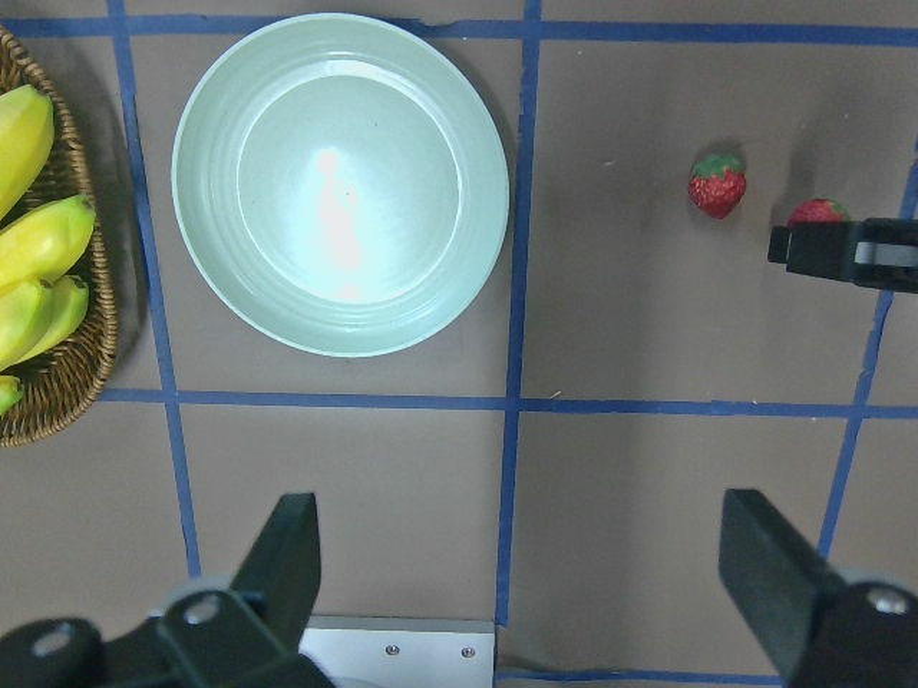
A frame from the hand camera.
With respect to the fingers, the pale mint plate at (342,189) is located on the left.
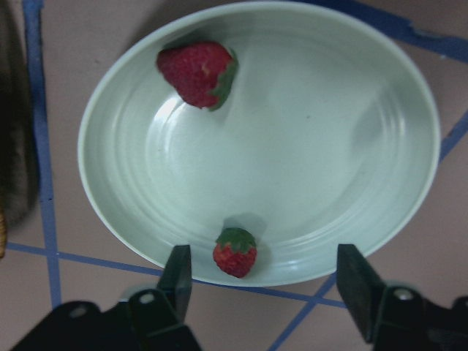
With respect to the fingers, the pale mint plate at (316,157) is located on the right.
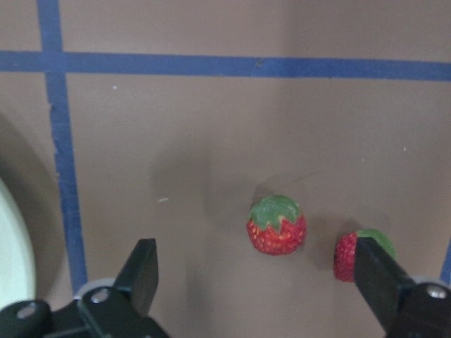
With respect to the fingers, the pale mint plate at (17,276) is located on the left.
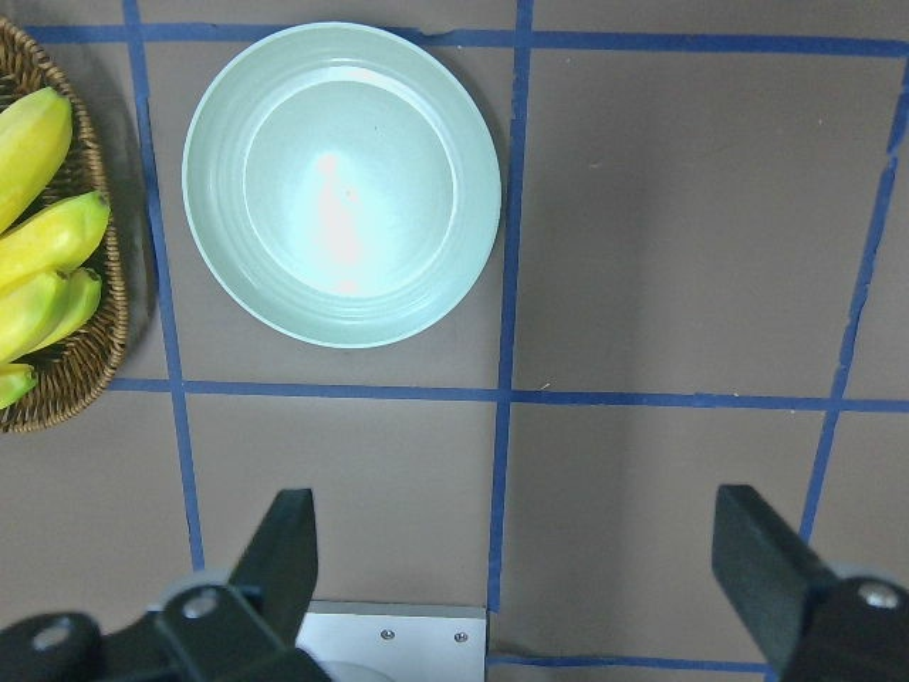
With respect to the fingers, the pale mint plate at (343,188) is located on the left.
